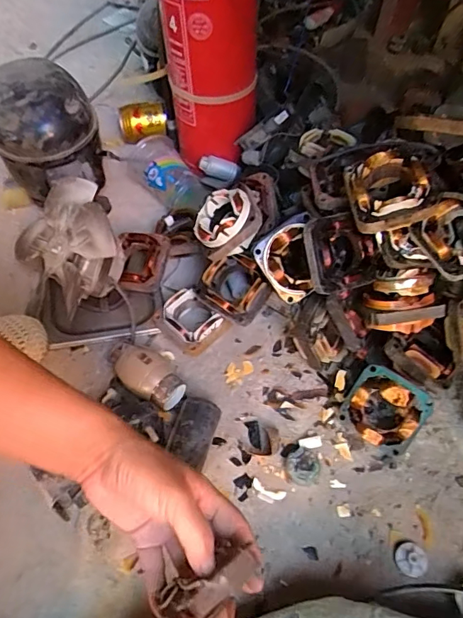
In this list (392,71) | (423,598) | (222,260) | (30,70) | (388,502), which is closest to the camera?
(423,598)

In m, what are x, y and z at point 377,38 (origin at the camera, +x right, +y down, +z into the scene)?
(0.283, -0.527, 0.889)

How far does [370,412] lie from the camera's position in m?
0.537

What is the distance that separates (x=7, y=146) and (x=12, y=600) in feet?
1.764

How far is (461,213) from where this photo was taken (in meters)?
0.471

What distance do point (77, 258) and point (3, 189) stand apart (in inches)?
11.59

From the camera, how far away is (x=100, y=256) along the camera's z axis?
54.3cm

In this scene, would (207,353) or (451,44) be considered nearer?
(207,353)

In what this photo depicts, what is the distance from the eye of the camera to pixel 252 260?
54.3 cm

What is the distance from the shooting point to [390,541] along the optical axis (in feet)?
1.535

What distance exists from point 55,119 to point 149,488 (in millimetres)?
513

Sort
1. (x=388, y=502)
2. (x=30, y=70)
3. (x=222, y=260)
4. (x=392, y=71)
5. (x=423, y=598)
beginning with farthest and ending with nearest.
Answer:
1. (x=392, y=71)
2. (x=30, y=70)
3. (x=222, y=260)
4. (x=388, y=502)
5. (x=423, y=598)

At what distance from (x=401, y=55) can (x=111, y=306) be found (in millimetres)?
713

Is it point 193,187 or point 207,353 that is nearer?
point 207,353

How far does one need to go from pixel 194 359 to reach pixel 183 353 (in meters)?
0.018

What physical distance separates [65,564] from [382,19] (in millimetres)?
1016

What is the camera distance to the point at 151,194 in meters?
0.749

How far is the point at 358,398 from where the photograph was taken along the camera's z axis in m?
0.514

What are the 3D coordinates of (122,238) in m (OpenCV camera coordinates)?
(-0.153, -0.100, 0.644)

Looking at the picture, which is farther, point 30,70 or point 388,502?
point 30,70

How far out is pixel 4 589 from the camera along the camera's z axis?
17.81 inches

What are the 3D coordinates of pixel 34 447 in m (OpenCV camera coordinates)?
(-0.138, 0.097, 0.319)

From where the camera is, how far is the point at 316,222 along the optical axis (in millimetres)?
488
